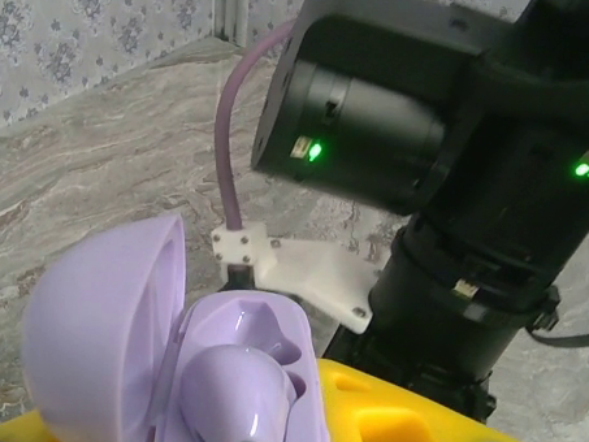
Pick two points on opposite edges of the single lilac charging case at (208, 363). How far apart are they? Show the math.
Real size ≈ 3.7 cm
Endpoints: (22, 363), (316, 363)
Apparent size = 316 − 22 = 294 px
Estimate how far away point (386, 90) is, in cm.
15.2
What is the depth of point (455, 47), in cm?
14.3
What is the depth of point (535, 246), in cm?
16.4
